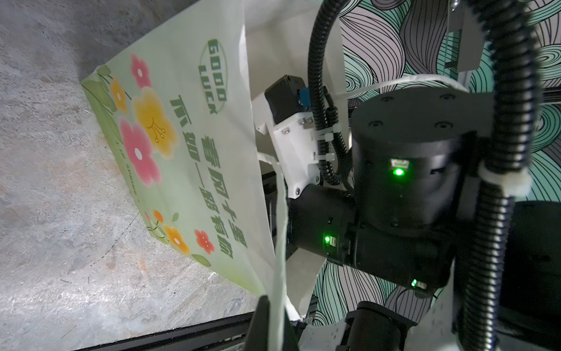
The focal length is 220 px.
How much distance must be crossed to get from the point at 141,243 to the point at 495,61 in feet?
1.262

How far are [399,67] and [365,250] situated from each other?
0.768m

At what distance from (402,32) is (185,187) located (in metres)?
0.718

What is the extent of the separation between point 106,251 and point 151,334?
0.155 m

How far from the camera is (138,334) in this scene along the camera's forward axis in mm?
316

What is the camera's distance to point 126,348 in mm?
303

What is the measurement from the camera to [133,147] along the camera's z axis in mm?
216

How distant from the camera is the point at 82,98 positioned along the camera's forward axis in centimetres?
24.8

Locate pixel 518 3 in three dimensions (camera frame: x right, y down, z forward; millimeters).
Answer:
(69, -47, 70)

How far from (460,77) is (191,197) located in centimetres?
84.9

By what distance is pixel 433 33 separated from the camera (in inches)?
24.24

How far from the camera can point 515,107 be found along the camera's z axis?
76mm

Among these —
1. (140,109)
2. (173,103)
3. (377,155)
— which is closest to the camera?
(377,155)

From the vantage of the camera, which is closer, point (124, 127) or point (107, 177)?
point (124, 127)

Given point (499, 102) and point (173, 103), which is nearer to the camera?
point (499, 102)

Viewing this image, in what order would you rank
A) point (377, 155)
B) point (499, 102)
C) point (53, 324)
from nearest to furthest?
point (499, 102)
point (377, 155)
point (53, 324)

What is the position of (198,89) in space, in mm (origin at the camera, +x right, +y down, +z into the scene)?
(-44, -43, 117)

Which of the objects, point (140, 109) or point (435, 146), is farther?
point (140, 109)

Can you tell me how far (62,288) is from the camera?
0.793ft

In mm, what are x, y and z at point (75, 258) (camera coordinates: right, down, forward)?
(-248, 94, 250)

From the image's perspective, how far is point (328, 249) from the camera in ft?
0.548

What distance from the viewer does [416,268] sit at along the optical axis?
0.441 ft

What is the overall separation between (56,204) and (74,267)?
7.6cm
